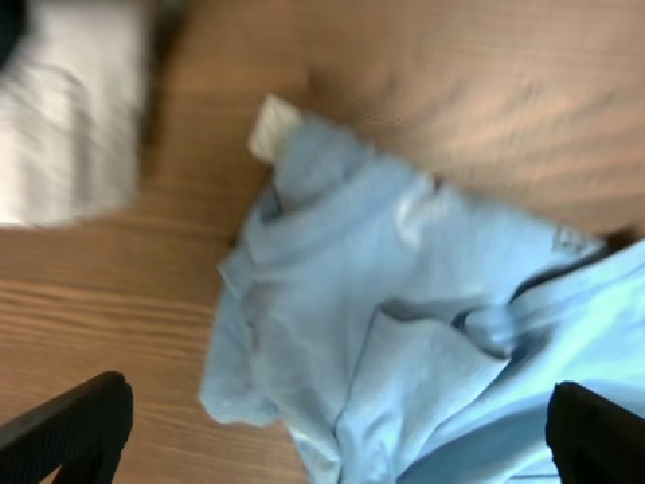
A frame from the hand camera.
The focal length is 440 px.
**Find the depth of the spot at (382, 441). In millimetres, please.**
Estimated at 223 mm.

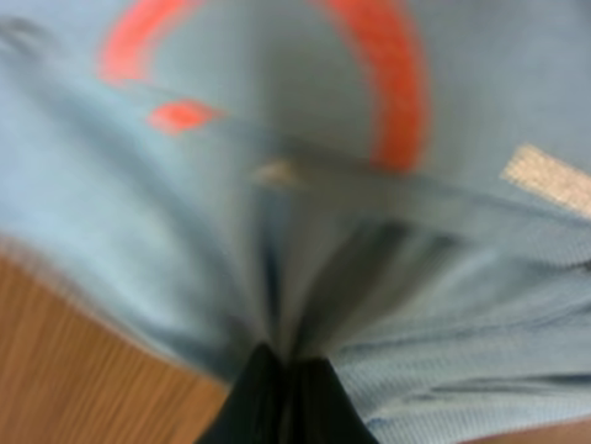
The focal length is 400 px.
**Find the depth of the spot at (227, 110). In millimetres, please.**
Estimated at 111 mm.

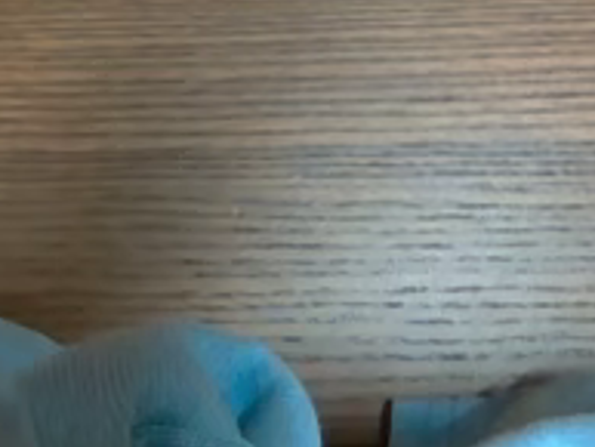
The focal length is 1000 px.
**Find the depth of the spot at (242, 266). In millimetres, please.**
Estimated at 258 mm.

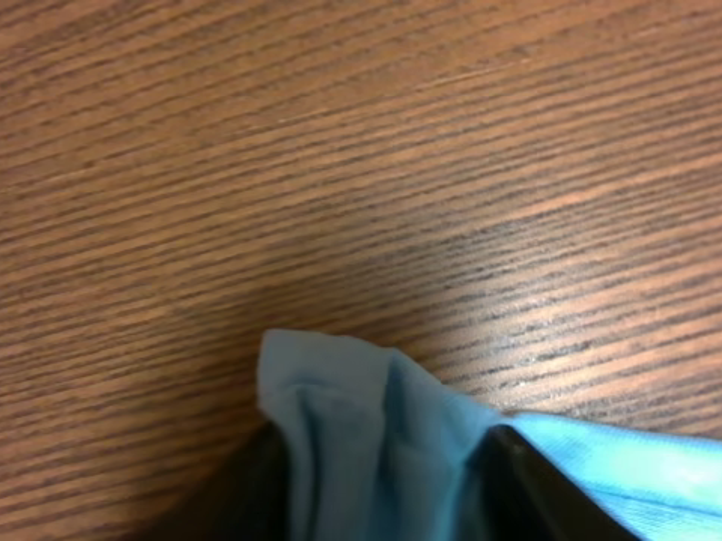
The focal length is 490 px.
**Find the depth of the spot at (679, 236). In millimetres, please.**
Estimated at 104 mm.

